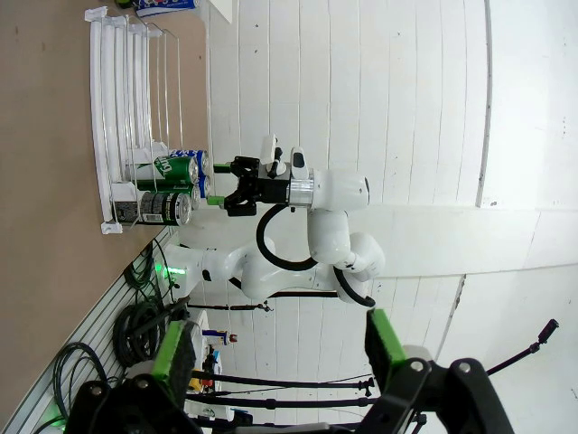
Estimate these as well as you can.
### Is the surface at (318, 139) or the surface at (245, 346) the nearer one?
surface at (318, 139)

### Is the surface at (95, 190) or the surface at (542, 240) the nearer one?
surface at (95, 190)

### What's the depth of the surface at (393, 171) in this frame, in m? Digits only.
2.17

### The surface at (455, 109) is how far from the camera, in m? Digits only.
2.01

